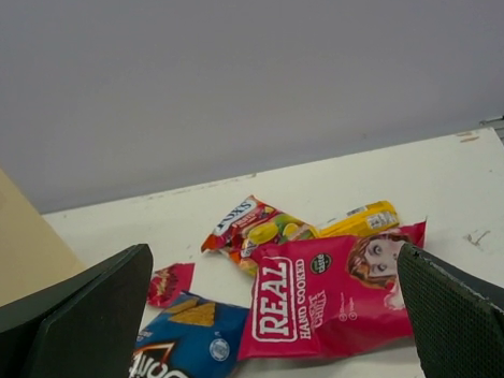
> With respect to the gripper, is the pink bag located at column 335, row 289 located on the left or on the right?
Right
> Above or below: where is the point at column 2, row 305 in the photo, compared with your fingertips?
Below
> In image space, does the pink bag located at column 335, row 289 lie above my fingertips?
No
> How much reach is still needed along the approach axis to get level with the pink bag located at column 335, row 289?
15.0 centimeters
